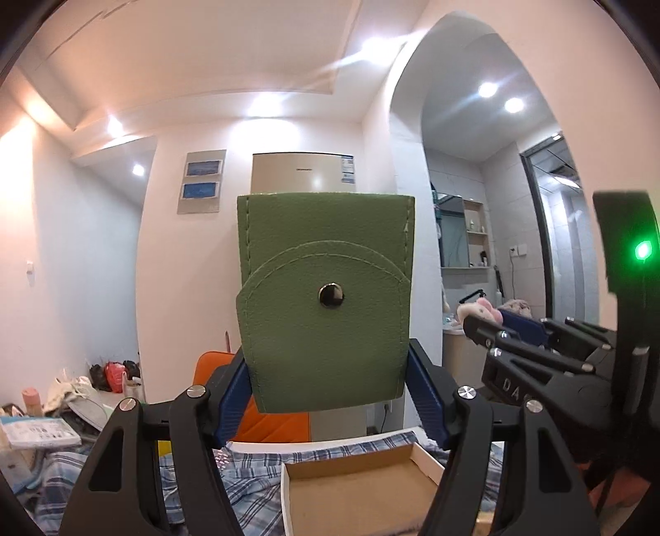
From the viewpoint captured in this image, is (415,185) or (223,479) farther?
(415,185)

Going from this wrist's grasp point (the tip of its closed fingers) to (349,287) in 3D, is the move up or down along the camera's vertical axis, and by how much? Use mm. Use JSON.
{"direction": "up", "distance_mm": 30}

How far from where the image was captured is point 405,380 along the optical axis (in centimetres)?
10.5

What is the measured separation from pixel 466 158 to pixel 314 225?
2.627 meters

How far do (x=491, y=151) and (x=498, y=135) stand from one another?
25.7 centimetres

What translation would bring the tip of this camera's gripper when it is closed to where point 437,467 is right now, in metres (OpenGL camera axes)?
(0.174, -0.271, -0.159)

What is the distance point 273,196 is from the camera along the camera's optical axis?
8.9cm

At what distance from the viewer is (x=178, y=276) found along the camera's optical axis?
4.867ft

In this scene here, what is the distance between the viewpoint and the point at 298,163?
1181mm

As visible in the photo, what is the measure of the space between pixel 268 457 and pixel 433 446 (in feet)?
1.051

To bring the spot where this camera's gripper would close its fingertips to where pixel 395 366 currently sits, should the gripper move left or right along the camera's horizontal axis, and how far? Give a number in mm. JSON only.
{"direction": "right", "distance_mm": 29}

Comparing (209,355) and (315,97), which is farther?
(315,97)

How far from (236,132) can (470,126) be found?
188.3cm

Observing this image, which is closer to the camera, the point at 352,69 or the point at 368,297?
the point at 368,297

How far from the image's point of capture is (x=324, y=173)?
47.32 inches

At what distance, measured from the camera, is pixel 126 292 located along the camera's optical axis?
2479 mm

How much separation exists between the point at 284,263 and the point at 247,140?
1971 millimetres

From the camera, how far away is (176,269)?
1.485 meters

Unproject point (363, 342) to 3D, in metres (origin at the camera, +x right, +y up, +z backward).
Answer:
(0.014, -0.027, -0.099)

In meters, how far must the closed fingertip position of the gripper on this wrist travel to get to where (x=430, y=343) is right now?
1.334

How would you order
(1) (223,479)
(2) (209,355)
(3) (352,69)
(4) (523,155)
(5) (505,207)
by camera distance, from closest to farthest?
(1) (223,479) < (2) (209,355) < (3) (352,69) < (4) (523,155) < (5) (505,207)

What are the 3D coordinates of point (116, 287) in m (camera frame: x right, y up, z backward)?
(-2.615, -0.153, -2.317)

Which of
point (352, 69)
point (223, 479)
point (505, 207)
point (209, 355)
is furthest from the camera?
point (505, 207)

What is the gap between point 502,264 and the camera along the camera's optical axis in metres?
1.883

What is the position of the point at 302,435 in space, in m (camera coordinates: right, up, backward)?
(-0.060, -0.359, -0.486)

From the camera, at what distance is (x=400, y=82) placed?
116.8cm

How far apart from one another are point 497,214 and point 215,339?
2529 mm
